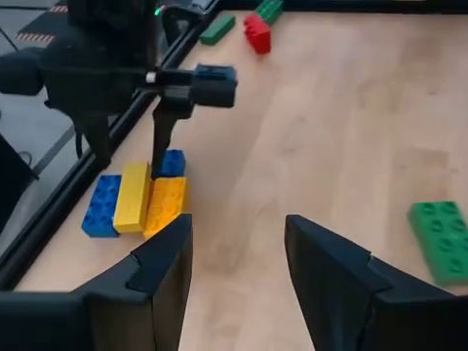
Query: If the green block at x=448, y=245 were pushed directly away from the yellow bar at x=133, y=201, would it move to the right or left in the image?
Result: Right
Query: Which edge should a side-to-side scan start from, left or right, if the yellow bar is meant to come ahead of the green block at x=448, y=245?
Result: Left
